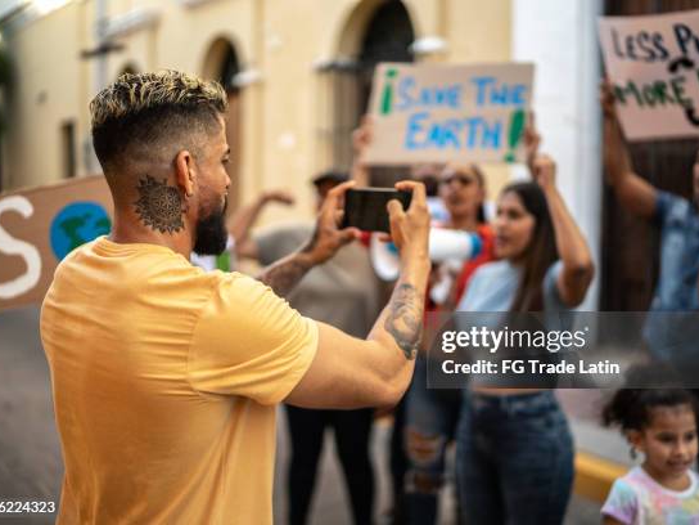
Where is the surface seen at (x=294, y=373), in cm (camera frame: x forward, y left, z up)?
(152, 9, -18)

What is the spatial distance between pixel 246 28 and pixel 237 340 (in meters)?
9.27

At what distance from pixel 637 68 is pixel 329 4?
6625 mm

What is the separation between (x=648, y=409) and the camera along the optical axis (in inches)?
88.5

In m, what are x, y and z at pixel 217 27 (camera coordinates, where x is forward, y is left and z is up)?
(10.63, 1.48, 2.63)

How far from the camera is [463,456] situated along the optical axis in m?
3.00

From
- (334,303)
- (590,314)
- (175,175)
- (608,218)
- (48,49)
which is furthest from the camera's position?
(608,218)

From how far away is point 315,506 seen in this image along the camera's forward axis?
447 centimetres

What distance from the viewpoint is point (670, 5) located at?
5.53 metres

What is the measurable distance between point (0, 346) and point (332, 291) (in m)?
1.46

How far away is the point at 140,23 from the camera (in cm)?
453

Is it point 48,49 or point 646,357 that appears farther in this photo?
point 48,49

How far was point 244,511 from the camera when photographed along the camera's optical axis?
159cm

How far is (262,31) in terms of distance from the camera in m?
10.1

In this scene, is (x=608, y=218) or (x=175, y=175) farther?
(x=608, y=218)

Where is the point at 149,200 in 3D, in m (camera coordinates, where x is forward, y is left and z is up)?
(1.58, 0.33, 0.10)

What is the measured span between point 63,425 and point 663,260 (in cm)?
225

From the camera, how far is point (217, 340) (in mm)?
1477

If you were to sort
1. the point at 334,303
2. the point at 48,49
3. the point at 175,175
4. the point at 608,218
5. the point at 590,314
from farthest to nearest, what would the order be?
the point at 608,218 > the point at 334,303 > the point at 48,49 > the point at 590,314 > the point at 175,175

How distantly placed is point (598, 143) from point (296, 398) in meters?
4.88

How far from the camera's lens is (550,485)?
2770 millimetres

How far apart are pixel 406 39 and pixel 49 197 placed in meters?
6.59

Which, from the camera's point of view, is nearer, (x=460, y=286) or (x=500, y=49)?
(x=460, y=286)
